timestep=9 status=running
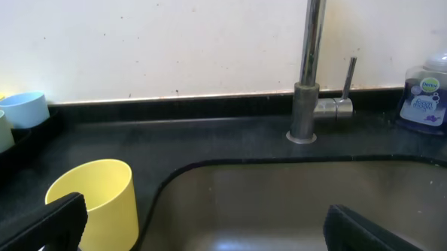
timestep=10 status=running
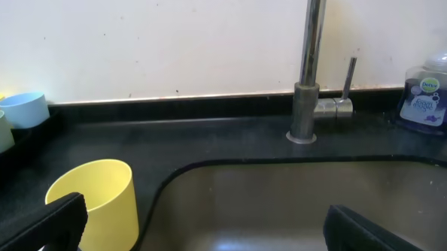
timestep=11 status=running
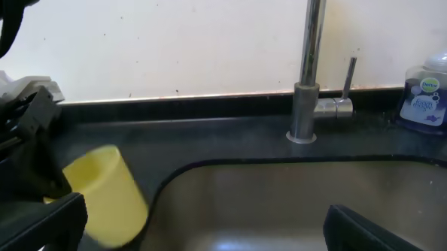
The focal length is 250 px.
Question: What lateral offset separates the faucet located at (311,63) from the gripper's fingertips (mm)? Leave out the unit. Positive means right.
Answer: +151

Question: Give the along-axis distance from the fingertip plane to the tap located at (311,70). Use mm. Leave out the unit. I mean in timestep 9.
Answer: 295

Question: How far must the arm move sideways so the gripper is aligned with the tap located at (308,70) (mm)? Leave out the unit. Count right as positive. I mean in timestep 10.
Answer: +148

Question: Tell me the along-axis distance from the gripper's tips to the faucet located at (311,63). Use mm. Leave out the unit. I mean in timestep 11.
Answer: 297

